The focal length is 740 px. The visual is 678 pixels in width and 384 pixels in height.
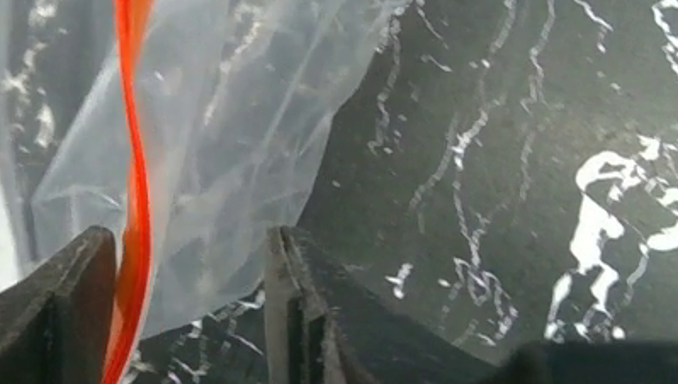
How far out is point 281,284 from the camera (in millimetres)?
118

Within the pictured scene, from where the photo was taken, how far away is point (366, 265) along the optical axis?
0.349 meters

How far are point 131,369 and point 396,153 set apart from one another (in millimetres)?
178

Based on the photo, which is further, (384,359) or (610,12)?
(610,12)

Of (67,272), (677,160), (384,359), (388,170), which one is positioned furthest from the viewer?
(388,170)

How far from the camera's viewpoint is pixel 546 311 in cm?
32.6

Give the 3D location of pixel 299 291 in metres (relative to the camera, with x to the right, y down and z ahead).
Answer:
(-0.006, 0.014, 0.105)

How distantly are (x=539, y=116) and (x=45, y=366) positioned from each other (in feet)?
0.912

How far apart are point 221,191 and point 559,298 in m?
0.159

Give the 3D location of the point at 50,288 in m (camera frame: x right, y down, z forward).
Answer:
(-0.041, 0.014, 0.101)

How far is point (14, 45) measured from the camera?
41.4 cm

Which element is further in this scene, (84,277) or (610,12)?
(610,12)

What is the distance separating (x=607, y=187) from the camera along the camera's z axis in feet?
1.059

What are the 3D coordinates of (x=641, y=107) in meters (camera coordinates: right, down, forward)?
(0.122, -0.035, 0.321)

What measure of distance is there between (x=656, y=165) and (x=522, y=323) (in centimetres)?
8.4

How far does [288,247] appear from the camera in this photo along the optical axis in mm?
128

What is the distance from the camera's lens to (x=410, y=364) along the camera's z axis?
80 millimetres

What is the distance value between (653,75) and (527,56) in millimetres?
49

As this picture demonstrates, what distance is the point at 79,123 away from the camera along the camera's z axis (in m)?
0.395

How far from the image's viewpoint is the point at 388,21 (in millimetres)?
354

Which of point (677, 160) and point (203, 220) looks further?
point (203, 220)

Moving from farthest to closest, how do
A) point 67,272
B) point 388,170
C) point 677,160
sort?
point 388,170 → point 677,160 → point 67,272

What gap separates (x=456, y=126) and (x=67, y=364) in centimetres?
26.5
